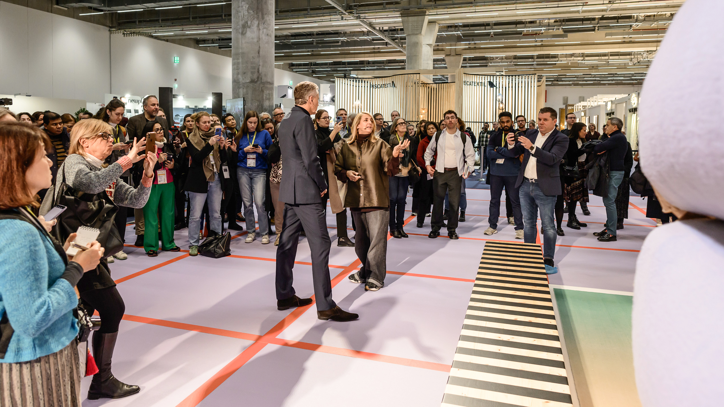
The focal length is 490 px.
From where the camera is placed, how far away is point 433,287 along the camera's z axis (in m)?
4.25

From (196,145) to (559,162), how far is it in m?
3.82

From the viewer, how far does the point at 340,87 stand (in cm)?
1380

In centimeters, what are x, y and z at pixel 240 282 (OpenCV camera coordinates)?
(-108, 70, 437)

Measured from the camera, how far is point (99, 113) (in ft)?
17.3

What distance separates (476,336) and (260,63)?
8.12 meters

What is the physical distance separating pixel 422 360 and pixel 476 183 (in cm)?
1054

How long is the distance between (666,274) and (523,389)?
1.53 m

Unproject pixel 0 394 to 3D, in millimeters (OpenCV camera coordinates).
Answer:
(-981, 519, 1329)

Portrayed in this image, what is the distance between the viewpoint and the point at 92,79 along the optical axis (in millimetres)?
15898

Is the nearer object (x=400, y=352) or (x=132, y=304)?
(x=400, y=352)

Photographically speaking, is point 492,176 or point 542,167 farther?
point 492,176

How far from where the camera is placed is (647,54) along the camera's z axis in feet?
63.8

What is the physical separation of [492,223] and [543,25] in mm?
12335

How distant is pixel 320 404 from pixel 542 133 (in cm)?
351

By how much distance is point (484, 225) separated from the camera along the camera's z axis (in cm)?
728

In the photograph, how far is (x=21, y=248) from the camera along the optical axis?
1.31m

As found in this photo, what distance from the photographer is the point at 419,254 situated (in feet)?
18.0

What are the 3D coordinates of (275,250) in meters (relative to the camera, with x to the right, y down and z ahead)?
(-0.99, 0.54, 5.65)

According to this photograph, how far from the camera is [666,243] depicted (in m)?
0.43

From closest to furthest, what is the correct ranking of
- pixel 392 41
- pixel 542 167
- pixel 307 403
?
1. pixel 307 403
2. pixel 542 167
3. pixel 392 41

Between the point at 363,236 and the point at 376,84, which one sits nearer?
the point at 363,236

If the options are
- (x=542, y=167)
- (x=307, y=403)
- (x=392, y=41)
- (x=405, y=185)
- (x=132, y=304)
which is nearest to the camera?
(x=307, y=403)
